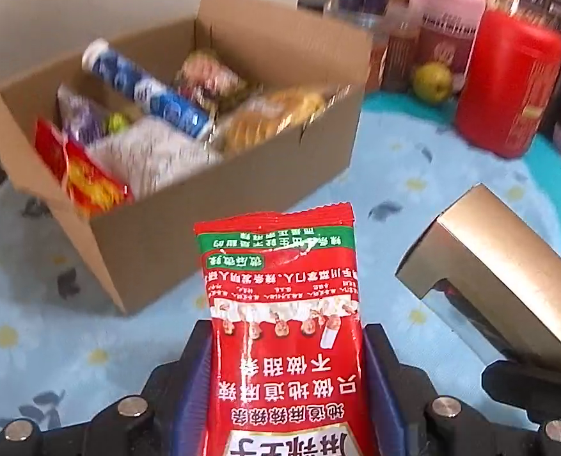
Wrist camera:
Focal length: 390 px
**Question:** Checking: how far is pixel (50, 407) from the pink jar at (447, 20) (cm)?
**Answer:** 55.5

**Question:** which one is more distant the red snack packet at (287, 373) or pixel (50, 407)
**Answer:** pixel (50, 407)

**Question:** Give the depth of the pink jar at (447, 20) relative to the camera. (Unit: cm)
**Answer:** 41.8

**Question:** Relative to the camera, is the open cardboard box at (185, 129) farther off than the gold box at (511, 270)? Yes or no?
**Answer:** Yes.

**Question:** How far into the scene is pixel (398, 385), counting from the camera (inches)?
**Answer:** 3.3

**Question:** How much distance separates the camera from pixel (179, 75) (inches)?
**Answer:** 14.0

